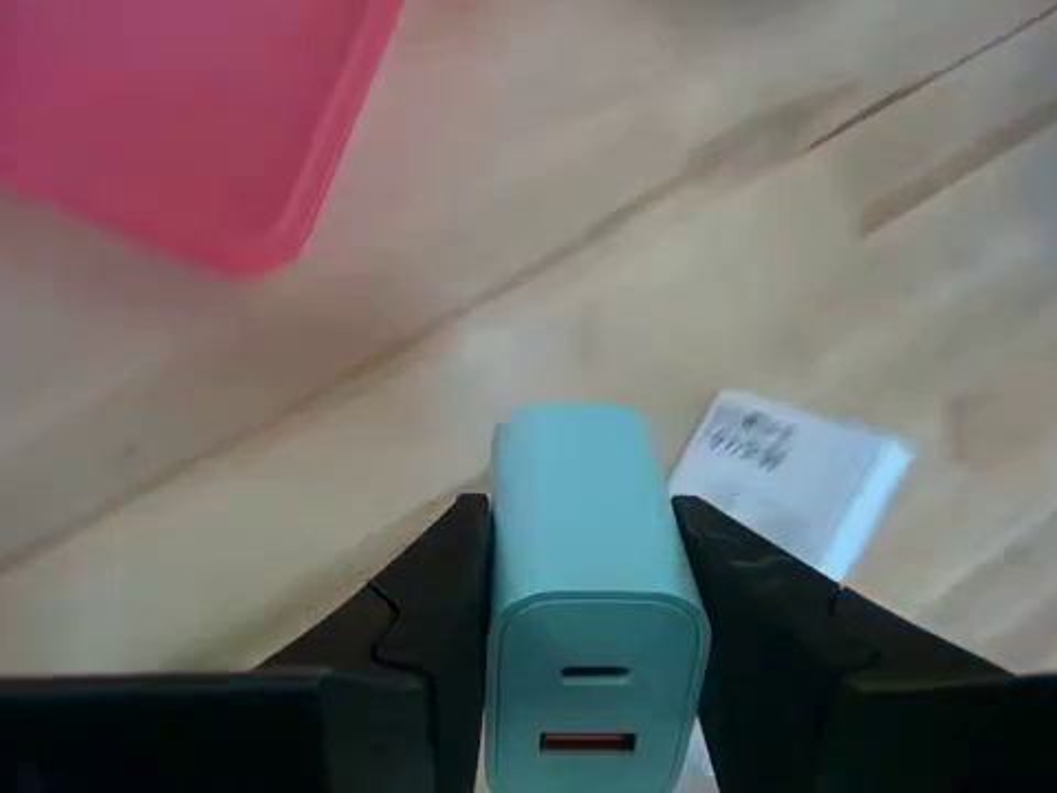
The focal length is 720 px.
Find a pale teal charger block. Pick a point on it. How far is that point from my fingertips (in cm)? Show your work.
Where the fingertips would meet: at (583, 528), depth ≈ 11.0 cm
Pale teal charger block: at (582, 540), depth ≈ 8.4 cm
Forward = object depth - fingertip depth = 8.4 - 11.0 = -2.6 cm
Right of the fingertips ≈ -0.2 cm
Down from the fingertips ≈ -0.3 cm
Distance = √(forward² + right² + down²) = √((-2.6)² + (-0.2)² + (-0.3)²) = 2.6 cm
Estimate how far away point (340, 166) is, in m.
0.236
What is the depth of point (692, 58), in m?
0.271
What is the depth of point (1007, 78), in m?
0.324
